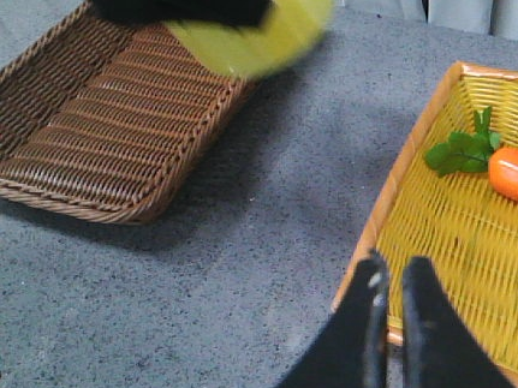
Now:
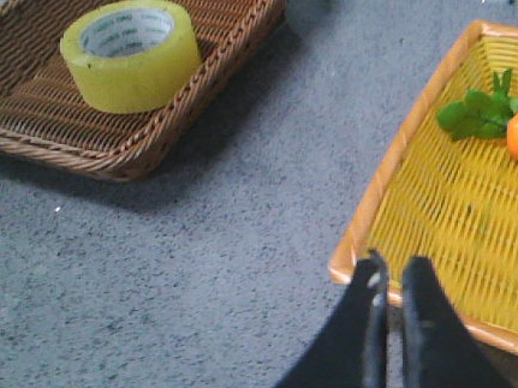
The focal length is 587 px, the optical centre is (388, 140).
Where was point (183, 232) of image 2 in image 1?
[198, 272]
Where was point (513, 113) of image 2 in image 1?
[494, 149]
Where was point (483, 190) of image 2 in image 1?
[469, 222]
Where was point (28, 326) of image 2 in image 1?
[65, 366]
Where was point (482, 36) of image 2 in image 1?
[463, 76]
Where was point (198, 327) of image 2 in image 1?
[218, 361]
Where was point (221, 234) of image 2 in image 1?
[233, 273]
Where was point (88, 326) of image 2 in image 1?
[119, 364]
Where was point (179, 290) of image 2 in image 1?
[198, 327]
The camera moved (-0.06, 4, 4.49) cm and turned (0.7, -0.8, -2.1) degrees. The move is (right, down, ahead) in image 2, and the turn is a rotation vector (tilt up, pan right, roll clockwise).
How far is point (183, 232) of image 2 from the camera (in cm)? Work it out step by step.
Same point in image 1: (198, 272)
Lens distortion: small
Corrected for the turn = (198, 272) rotated by (-0.7, 0.8, 2.1) degrees = (202, 272)
Disparity in y = 272 - 232 = 40 px
Pixels from centre = 272 - 140 = 132 px
Depth = (focal length * move down - pixels from centre * move ahead) / disparity = (587 * 4 - 132 * 4.49) / 40 = (2348 - 592.68) / 40 = 1755.32 / 40 = 43.9 cm
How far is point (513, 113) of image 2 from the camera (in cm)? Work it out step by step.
Same point in image 1: (494, 149)
Lens distortion: small
Corrected for the turn = (494, 149) rotated by (-0.7, 0.8, 2.1) degrees = (502, 160)
Disparity in y = 160 - 113 = 47 px
Pixels from centre = 160 - 140 = 20 px
Depth = (focal length * move down - pixels from centre * move ahead) / disparity = (587 * 4 - 20 * 4.49) / 47 = (2348 - 89.8) / 47 = 2258.2 / 47 = 48.0 cm
